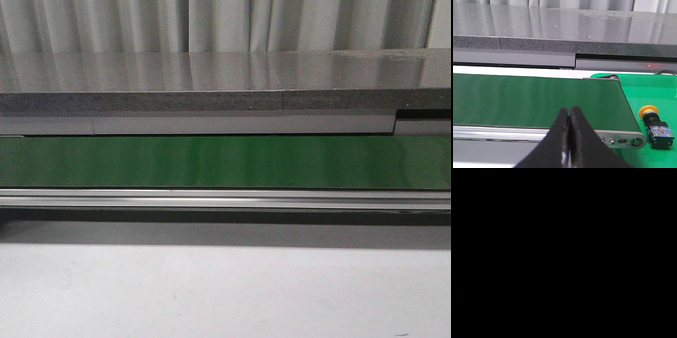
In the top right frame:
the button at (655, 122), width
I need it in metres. 0.038 m.
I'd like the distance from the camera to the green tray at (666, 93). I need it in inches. 19.6 in.
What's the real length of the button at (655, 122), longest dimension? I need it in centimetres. 8.4 cm.
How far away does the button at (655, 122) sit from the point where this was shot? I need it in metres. 0.346 m.
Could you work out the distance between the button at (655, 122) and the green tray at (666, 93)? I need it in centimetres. 18.2 cm.
